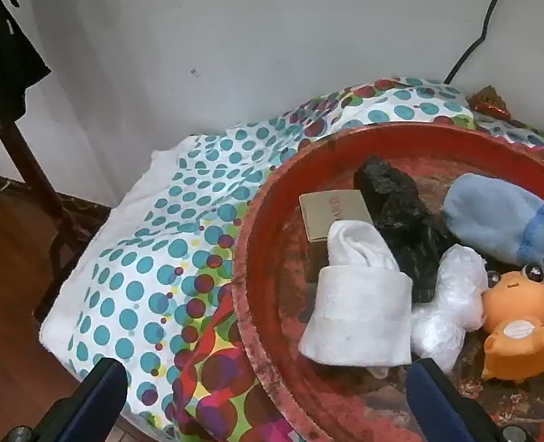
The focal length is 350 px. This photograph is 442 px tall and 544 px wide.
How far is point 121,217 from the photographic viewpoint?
547 mm

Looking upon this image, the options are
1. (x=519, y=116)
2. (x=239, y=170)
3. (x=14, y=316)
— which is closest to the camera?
(x=519, y=116)

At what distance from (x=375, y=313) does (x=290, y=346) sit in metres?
0.07

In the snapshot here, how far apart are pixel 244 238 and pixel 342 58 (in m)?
0.39

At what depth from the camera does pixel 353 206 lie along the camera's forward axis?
228 millimetres

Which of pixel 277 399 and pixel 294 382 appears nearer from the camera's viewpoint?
pixel 277 399

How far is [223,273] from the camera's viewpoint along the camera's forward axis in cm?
40.0

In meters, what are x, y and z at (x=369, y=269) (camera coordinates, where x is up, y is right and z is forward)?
(-0.024, 0.049, 0.169)

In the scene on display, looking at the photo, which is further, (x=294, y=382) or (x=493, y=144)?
(x=493, y=144)

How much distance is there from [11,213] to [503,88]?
1.99m

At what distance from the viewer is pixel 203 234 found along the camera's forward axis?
41.7 centimetres

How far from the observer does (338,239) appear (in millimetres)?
183

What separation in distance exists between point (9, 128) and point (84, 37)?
0.940ft

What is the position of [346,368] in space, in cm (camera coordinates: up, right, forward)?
(-8.7, 4.5, 19.2)

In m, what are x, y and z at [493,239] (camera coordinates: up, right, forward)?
(-0.008, 0.151, 0.204)

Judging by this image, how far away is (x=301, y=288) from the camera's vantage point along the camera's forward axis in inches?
9.36

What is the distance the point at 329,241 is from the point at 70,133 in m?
1.05

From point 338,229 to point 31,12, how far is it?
994mm

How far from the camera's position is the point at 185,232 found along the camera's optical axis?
0.42 meters

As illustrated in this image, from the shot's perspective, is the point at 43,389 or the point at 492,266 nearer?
the point at 492,266

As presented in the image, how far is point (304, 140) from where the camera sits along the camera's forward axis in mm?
451

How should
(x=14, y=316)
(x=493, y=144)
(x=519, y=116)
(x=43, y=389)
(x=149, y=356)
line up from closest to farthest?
(x=493, y=144) < (x=149, y=356) < (x=519, y=116) < (x=43, y=389) < (x=14, y=316)

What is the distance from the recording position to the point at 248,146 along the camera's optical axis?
1.976 ft
